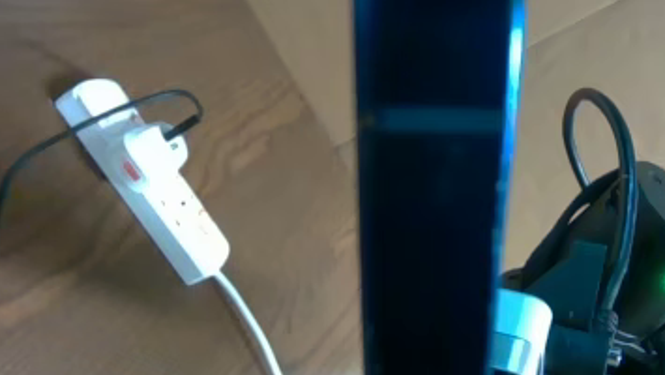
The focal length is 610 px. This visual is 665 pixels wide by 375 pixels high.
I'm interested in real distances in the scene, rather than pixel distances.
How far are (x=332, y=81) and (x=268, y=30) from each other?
0.403ft

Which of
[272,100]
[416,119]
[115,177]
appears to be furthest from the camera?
[272,100]

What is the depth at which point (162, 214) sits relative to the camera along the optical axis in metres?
0.583

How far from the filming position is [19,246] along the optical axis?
0.488 metres

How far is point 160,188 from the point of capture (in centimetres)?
59.4

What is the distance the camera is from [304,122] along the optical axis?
3.090ft

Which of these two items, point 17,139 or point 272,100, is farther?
point 272,100

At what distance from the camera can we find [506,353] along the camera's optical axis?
14.7 centimetres

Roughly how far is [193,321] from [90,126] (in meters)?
0.198

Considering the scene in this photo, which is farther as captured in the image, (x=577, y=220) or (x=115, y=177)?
(x=115, y=177)

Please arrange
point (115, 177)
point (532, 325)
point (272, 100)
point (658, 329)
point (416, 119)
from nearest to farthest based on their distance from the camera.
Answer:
point (416, 119) < point (532, 325) < point (658, 329) < point (115, 177) < point (272, 100)

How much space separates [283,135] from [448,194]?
0.839 metres

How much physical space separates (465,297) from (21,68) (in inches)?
23.31

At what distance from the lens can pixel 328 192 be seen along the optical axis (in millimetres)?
911

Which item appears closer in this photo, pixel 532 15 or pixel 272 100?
pixel 532 15

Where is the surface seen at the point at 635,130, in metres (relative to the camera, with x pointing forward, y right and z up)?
(0.793, 0.419, 0.080)

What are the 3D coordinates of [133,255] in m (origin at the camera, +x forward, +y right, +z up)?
(0.571, -0.173, -0.061)

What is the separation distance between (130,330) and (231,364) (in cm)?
11.5

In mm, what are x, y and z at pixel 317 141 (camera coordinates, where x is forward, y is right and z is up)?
(953, -19, 70)

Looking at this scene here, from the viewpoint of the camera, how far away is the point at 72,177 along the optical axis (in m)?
0.554

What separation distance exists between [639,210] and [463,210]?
20.6 cm

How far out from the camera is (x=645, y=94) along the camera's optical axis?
77.2 centimetres

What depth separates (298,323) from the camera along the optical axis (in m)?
0.724
